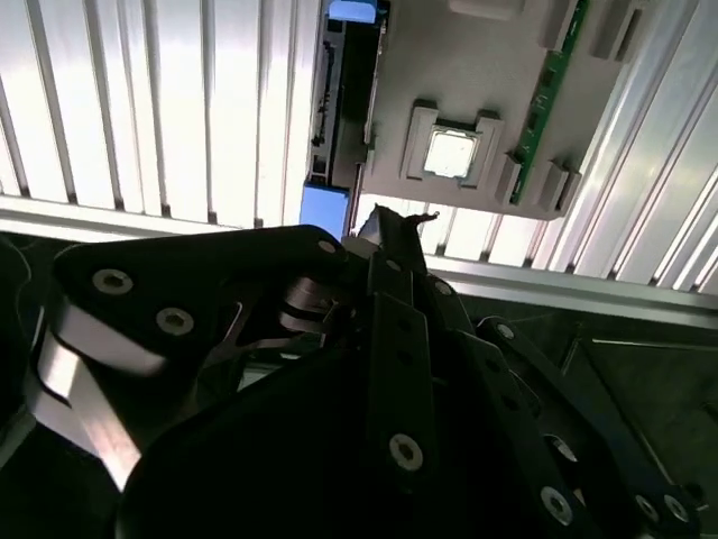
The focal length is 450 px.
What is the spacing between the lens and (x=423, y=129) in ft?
1.05

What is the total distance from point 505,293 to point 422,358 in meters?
0.34

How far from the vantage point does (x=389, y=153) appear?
1.106 feet

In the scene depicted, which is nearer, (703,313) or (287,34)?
(287,34)

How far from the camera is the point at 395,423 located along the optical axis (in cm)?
6.9

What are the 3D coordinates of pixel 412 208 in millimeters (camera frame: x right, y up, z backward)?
(45, 49, -369)

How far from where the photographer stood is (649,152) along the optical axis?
33.7 cm

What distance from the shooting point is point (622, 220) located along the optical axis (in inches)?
14.48

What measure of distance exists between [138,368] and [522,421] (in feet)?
0.22

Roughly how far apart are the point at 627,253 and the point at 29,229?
1.728 feet

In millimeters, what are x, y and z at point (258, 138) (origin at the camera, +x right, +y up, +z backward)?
(-77, 100, -344)

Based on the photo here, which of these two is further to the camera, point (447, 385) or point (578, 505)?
point (447, 385)

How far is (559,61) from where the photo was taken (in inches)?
11.16

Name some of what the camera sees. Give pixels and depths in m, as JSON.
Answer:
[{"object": "processor chip", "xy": [451, 153], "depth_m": 0.324}]

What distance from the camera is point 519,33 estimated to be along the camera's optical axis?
0.964ft

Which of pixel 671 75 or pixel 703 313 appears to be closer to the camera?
pixel 671 75

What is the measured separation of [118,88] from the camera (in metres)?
0.33

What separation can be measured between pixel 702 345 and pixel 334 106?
5.443 feet
